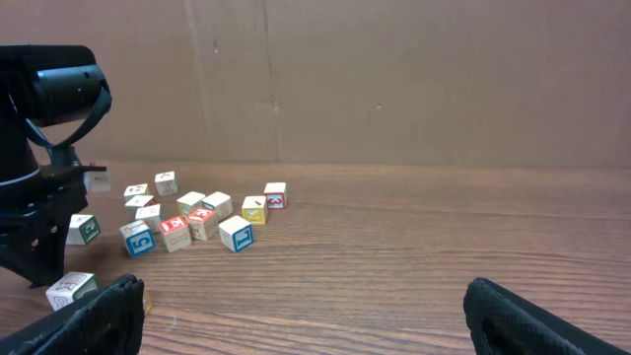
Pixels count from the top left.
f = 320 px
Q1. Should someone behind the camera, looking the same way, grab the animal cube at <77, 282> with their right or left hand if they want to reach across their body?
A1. Right.

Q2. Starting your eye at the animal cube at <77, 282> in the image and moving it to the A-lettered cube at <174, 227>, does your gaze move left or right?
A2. Right.

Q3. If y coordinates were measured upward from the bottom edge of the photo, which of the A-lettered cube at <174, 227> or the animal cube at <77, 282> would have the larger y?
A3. The A-lettered cube.

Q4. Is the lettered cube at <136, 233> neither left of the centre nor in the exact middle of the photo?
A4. No.

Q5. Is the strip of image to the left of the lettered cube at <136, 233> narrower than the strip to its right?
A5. Yes.

